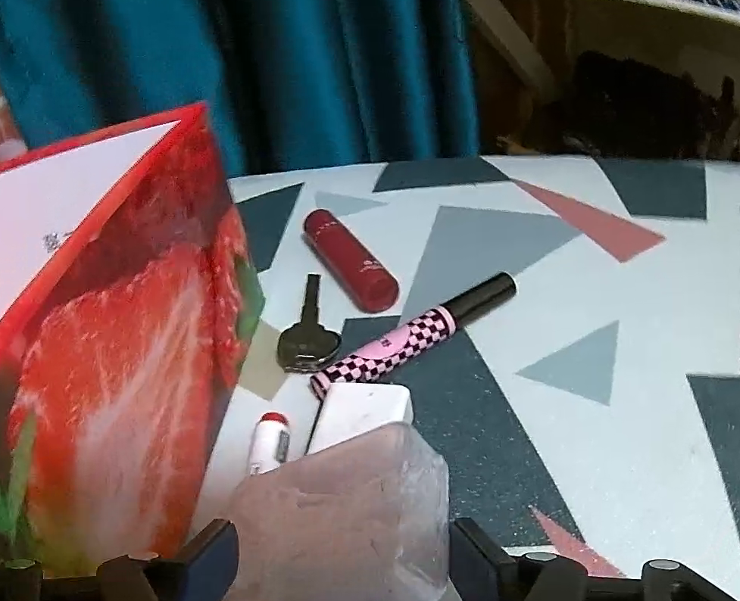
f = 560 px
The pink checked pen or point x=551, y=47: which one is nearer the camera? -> the pink checked pen
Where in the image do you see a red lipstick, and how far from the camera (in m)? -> x=350, y=260, 0.349 metres
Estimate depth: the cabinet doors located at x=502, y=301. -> I can't tell, because I don't see any cabinet doors.
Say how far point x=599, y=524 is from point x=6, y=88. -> 0.637 metres
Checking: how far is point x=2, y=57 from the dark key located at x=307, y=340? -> 0.462 metres
